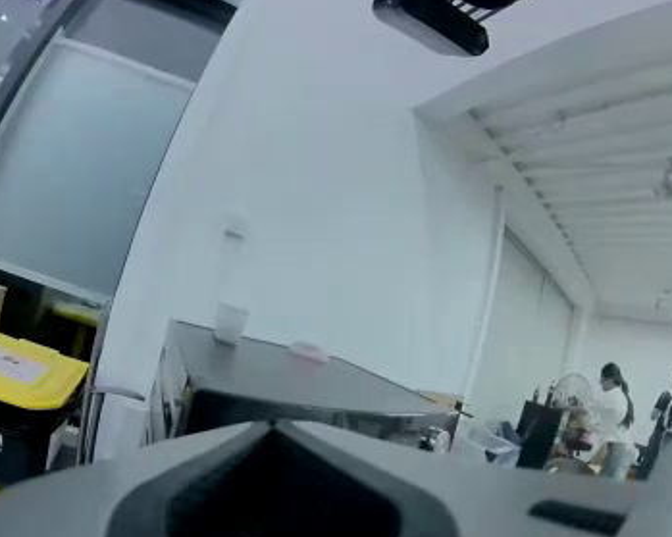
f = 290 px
How much extra depth does the point at [488, 345] have over the point at [214, 154] in cm? Number only.
146.0
quick check: the point at [185, 293] or the point at [320, 414] closer to cam?
point at [320, 414]
Which is closer: the point at [364, 187], the point at [151, 351]?
point at [151, 351]
Let me know the depth of the point at [351, 60]. (in cm) Number only.
141.3
What's the length of the vector from the point at [320, 414] to the point at [185, 293] in cm? Number only.
80.5
What distance is there between the point at [364, 187] and the point at [151, 351] in cm? Number only.
120.6
How much distance lies between the point at [214, 154] and the point at [351, 60], point to point in cm? Number only.
96.5
